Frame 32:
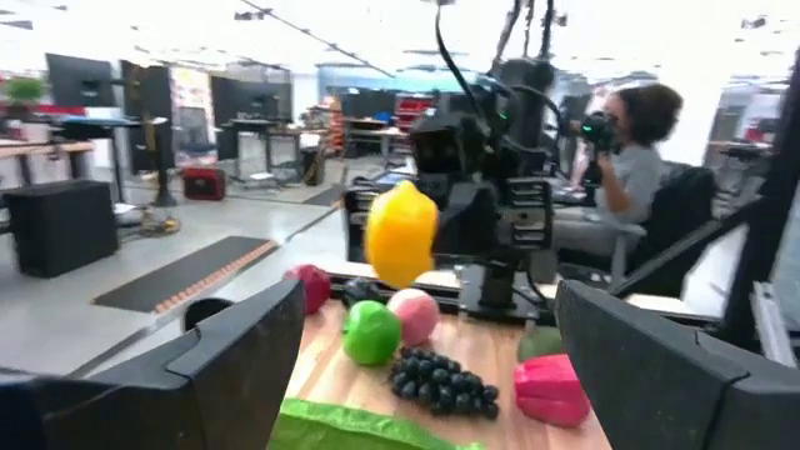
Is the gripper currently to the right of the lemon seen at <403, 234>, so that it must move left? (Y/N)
Y
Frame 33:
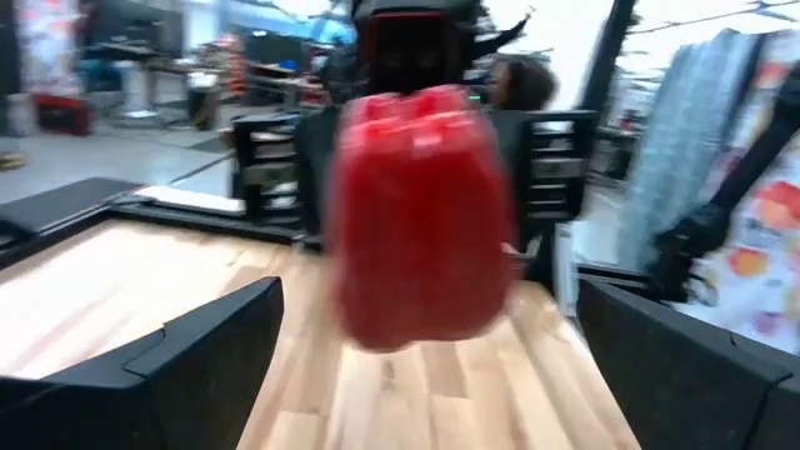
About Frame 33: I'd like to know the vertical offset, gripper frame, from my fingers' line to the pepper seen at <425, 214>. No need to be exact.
Up 1 in
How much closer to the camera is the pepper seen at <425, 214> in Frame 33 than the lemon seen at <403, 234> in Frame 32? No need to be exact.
4 in
